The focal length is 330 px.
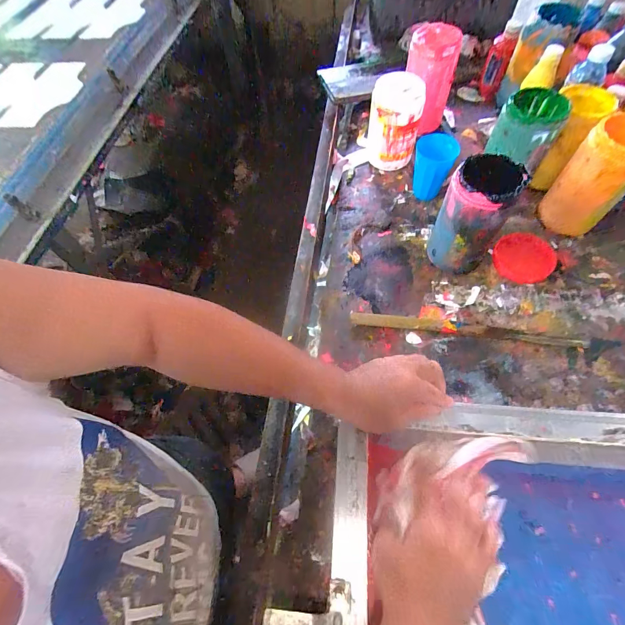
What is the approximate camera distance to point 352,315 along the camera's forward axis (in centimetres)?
53.2

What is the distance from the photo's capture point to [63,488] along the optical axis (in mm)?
218

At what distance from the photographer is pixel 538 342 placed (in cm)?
49.8

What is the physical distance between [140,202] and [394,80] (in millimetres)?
2307

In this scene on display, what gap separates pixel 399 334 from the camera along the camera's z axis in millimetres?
518

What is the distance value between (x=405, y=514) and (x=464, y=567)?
70 mm

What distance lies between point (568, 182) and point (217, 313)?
0.59 meters

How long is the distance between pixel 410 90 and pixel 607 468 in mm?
669

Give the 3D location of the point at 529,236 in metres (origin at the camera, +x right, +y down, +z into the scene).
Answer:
(0.396, -0.139, 0.603)

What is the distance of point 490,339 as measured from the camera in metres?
0.51

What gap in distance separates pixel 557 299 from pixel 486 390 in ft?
0.69

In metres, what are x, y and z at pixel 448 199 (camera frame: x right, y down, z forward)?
(0.195, -0.162, 0.472)

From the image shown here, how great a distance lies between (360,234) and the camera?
2.032 feet

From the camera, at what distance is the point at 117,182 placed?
7.767ft

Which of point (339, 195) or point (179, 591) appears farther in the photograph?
point (339, 195)

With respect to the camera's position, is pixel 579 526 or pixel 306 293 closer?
pixel 579 526

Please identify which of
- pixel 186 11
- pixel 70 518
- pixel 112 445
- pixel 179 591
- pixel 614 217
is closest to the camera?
pixel 70 518

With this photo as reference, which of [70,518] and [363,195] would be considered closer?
[70,518]

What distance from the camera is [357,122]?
0.81 meters

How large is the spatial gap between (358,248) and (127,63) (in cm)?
113.9

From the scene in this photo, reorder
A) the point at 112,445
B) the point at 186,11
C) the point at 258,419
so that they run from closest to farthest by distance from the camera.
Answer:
the point at 112,445, the point at 258,419, the point at 186,11

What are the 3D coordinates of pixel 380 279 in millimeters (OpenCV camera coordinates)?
(118, -58, 574)

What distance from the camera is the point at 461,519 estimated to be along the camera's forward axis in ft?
1.20
